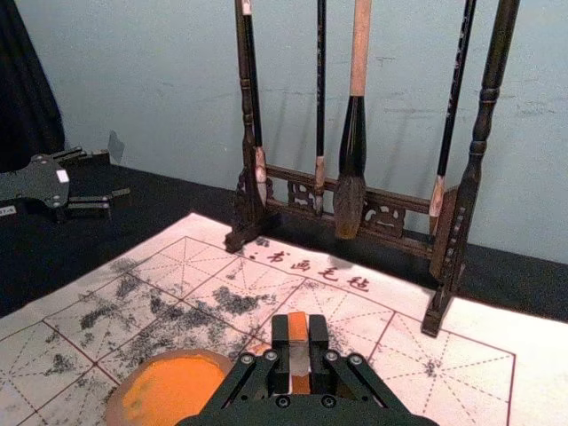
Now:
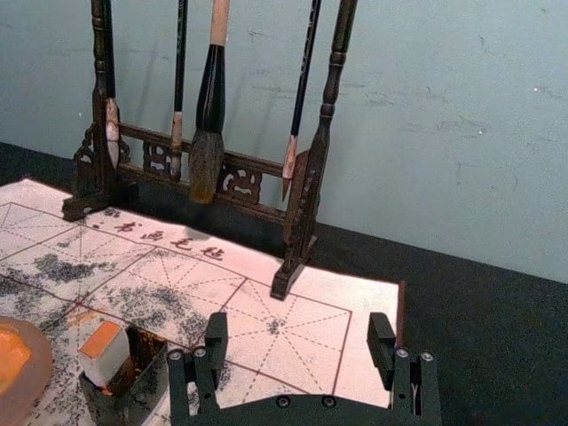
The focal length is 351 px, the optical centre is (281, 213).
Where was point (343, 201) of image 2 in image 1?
[492, 220]
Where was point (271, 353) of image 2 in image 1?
[431, 399]
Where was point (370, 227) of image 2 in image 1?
[526, 247]
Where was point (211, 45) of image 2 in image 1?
[351, 97]
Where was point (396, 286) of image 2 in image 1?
[566, 325]
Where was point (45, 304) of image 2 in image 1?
[229, 336]
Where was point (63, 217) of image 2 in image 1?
[225, 249]
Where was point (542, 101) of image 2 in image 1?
out of view
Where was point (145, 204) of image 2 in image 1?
[289, 231]
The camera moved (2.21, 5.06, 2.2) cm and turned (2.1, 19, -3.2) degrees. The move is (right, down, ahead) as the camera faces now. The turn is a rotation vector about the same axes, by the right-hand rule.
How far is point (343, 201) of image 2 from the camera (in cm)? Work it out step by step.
Match in image 1: (492, 220)
Lens distortion: small
Corrected for the turn = (492, 220) rotated by (-2.1, -19, 3.2) degrees = (355, 239)
Shift in y = 239 − 201 = 38 px
Pixels from centre = 239 − 213 = 26 px
Depth = (focal length × move down − pixels from centre × move ahead) / shift = (351 × 5.06 − 26 × 2.2) / 38 = (1776.06 − 57.2) / 38 = 1718.86 / 38 = 45.2 cm
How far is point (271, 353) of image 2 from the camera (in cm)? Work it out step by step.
Match in image 1: (431, 399)
Lens distortion: small
Corrected for the turn = (431, 399) rotated by (-2.1, -19, 3.2) degrees = (298, 406)
Shift in y = 406 − 353 = 53 px
Pixels from centre = 406 − 213 = 193 px
Depth = (focal length × move down − pixels from centre × move ahead) / shift = (351 × 5.06 − 193 × 2.2) / 53 = (1776.06 − 424.6) / 53 = 1351.46 / 53 = 25.5 cm
